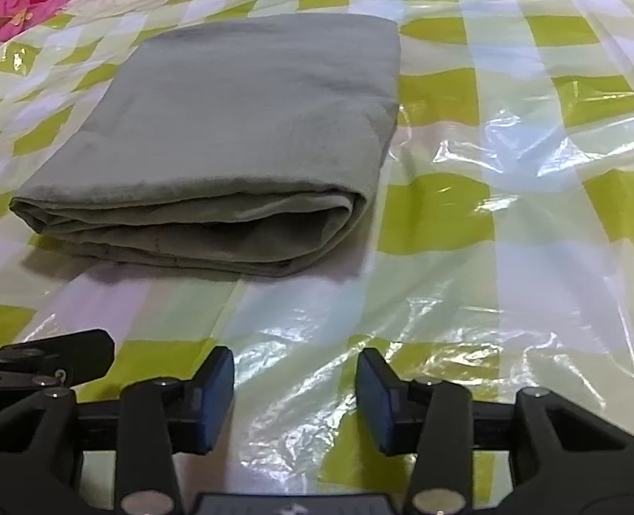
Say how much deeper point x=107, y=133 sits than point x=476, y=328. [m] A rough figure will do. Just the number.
0.11

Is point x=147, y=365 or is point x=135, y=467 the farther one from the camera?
point x=147, y=365

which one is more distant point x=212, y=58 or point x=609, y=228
point x=212, y=58

